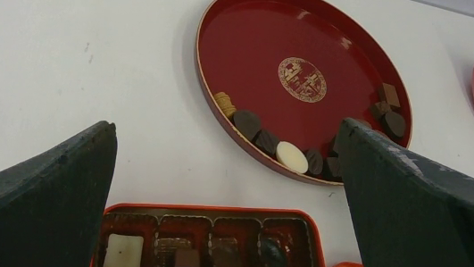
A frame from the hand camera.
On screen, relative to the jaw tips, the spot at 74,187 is lower.
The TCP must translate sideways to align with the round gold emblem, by 9.6 cm right.
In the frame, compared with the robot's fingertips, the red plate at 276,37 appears higher.
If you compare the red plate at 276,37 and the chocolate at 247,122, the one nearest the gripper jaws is the chocolate.
